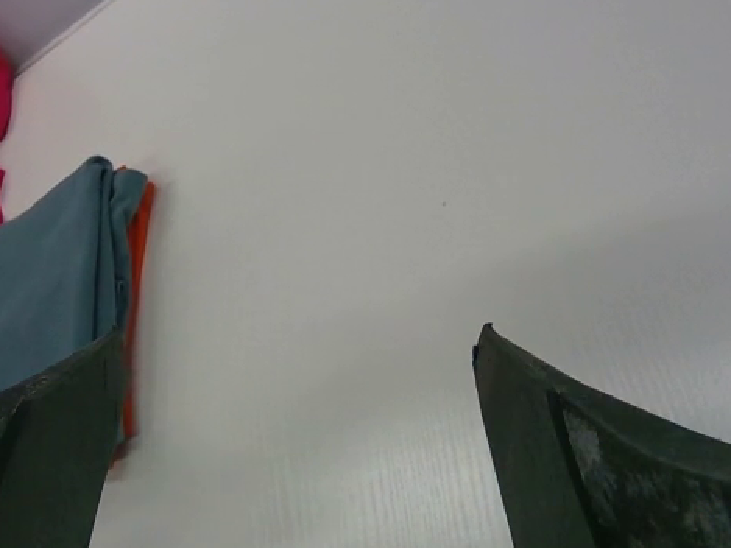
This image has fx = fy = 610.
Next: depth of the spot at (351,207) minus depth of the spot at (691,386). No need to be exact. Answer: 107 mm.
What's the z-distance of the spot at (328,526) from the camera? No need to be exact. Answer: 279 mm.
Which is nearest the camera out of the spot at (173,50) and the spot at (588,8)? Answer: The spot at (588,8).
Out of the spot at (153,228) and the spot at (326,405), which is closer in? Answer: The spot at (326,405).
